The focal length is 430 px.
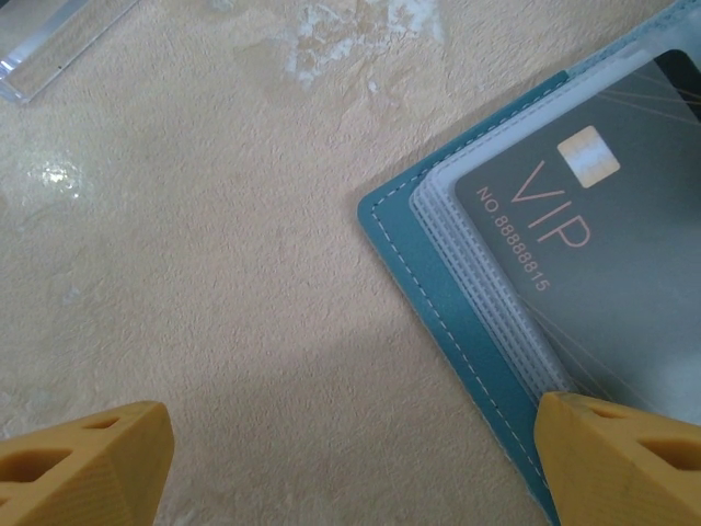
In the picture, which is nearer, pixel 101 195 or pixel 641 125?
pixel 641 125

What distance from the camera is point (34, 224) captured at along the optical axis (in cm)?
11.6

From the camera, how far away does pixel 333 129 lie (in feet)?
0.358

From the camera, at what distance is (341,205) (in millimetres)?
107

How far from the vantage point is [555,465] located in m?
0.087

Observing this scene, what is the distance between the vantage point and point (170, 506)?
10.5cm

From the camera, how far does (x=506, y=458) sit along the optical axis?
9.7 cm

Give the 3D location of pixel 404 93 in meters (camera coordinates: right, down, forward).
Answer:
(0.015, -0.042, 0.108)

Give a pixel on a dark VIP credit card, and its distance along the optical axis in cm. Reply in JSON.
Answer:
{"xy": [597, 258], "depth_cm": 9.0}

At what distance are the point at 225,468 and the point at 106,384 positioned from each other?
38 mm

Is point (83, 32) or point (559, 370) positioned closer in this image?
point (559, 370)

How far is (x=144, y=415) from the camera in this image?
0.084 m

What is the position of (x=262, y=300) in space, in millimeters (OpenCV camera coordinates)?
(-21, 10, 107)

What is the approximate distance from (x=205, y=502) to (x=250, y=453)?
1.7 centimetres

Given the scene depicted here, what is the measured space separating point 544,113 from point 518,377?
2.30 inches

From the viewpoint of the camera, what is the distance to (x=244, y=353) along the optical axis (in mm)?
106

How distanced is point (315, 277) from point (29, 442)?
0.210 ft

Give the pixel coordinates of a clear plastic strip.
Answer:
[49, 49]
